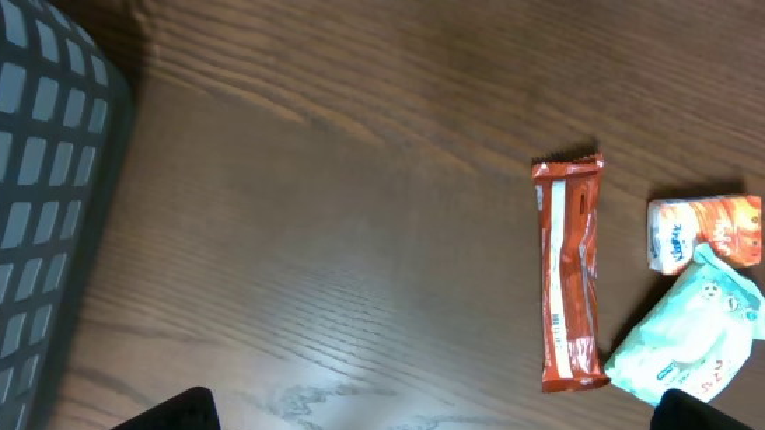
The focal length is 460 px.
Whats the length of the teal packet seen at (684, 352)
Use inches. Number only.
4.5
